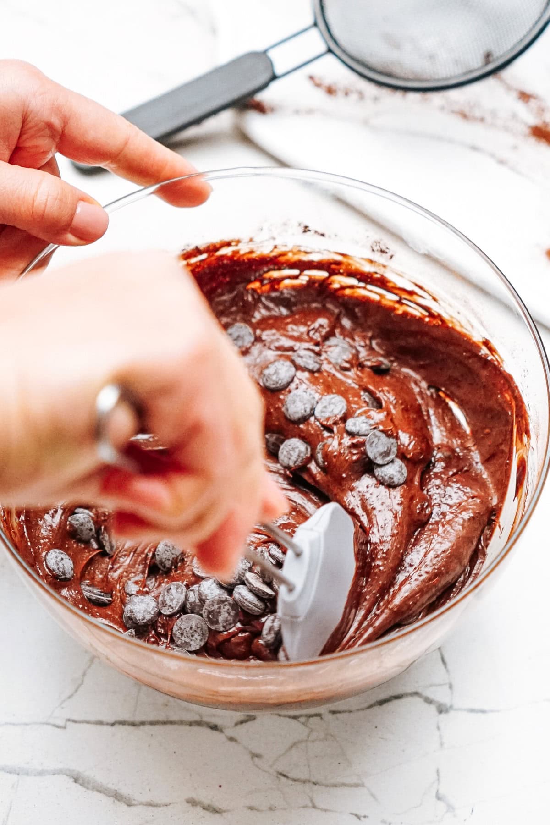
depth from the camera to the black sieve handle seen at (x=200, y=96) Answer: 59.6 cm
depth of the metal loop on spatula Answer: 34.1 cm
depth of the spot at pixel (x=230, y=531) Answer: 38.2 cm
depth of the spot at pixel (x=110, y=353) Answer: 33.9 cm
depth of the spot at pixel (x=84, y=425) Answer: 34.0 cm
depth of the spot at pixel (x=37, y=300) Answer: 34.5 cm
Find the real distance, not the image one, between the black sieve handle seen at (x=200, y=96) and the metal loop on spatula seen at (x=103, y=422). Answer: 30.7 cm
